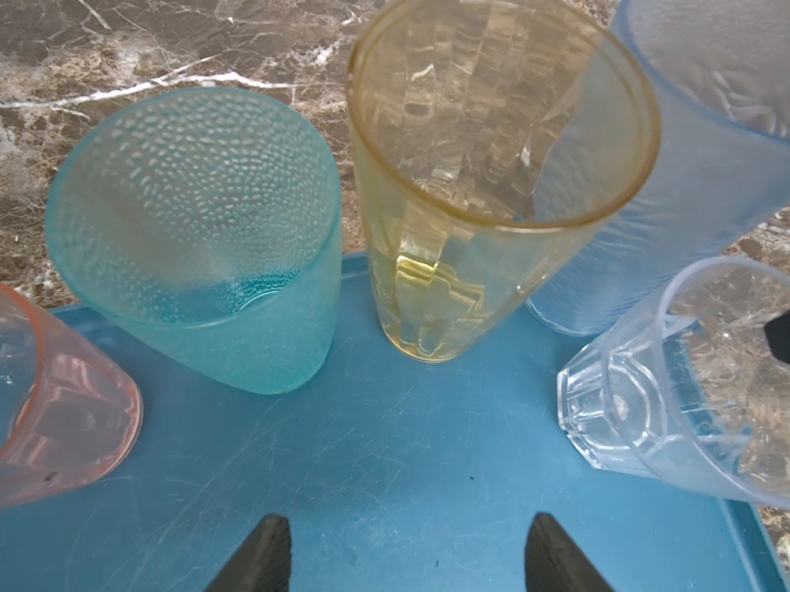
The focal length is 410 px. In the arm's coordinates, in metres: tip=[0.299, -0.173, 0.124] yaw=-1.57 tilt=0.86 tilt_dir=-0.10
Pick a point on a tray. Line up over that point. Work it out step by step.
Tray: at (396, 461)
Going straight down, the gripper lands at: (376, 515)
Error right in the picture ≈ 0.010 m
Error up in the picture ≈ 0.023 m
Picture right, in the arm's axes = (cos(yaw), sin(yaw)) = (cos(-1.57), sin(-1.57)) = (0.001, -1.000)
Picture up, in the arm's axes = (-sin(yaw), cos(yaw)) = (1.000, 0.001)
Move = error right * picture right + error up * picture up = 0.010 * (0.001, -1.000) + 0.023 * (1.000, 0.001) = (0.023, -0.010) m
New position = tip + move = (0.299, -0.173) + (0.023, -0.010) = (0.322, -0.183) m
Length of the move = sqrt(0.023^2 + (-0.010)^2) = 0.025 m
Lined up before the move (within 0.02 m)? 0.025 >= 0.02, so no
